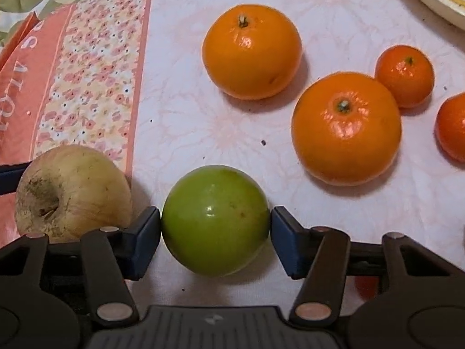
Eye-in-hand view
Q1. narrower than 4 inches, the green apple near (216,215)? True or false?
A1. True

